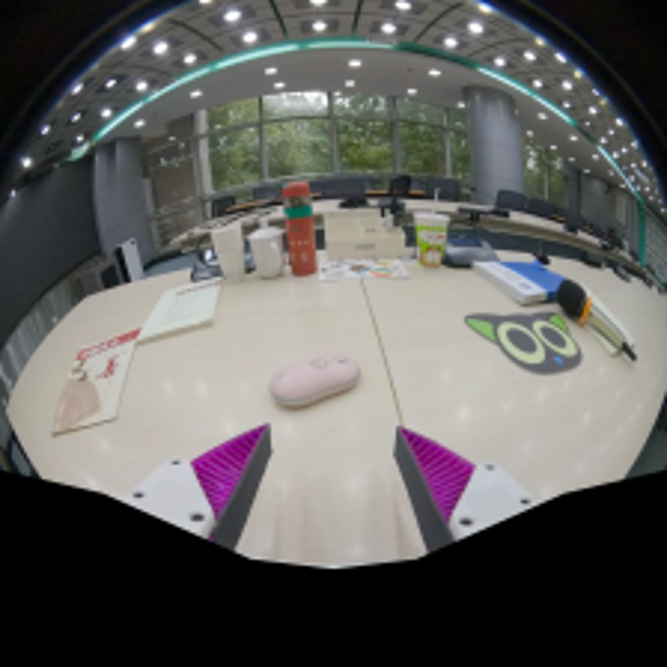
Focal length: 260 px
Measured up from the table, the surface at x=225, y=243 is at 106 mm.
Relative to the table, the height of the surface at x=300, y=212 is 151 mm.
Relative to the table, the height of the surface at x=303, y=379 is 27 mm.
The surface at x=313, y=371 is 28 mm above the table.
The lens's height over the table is 222 mm.
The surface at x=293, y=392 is 21 mm above the table.
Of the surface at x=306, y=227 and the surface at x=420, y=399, the surface at x=306, y=227 is higher.
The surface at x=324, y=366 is 28 mm above the table.
